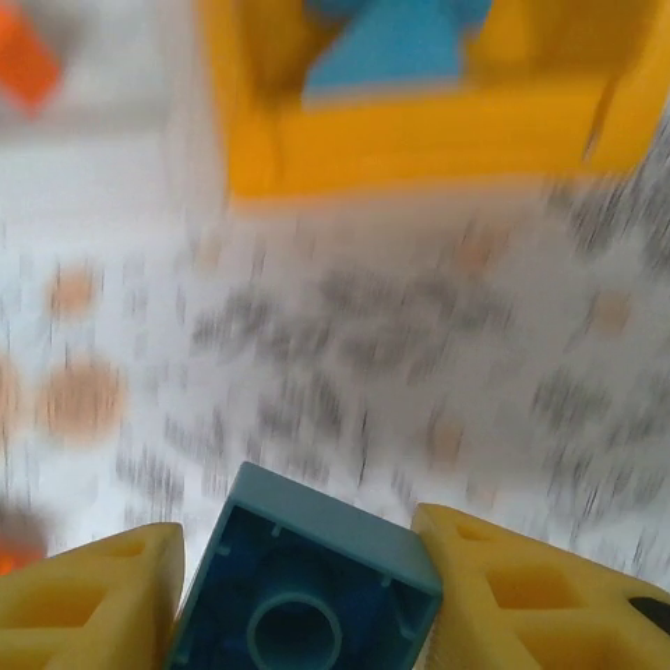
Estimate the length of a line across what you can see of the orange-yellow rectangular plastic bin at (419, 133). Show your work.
True span ≈ 11.9 cm
Opposite edges: (215, 99), (665, 99)
Apparent span = 665 - 215 = 450 px
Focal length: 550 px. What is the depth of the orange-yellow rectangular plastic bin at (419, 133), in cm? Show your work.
Depth = focal length * true span / apparent span = 550 * 11.9 / 450 = 14.5 cm
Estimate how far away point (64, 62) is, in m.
0.209
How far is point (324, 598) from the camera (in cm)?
7.7
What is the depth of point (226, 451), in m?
0.176
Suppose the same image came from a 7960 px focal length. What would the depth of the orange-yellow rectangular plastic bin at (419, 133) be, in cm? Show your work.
Depth = focal length * true span / apparent span = 7960 * 11.9 / 450 = 210.5 cm
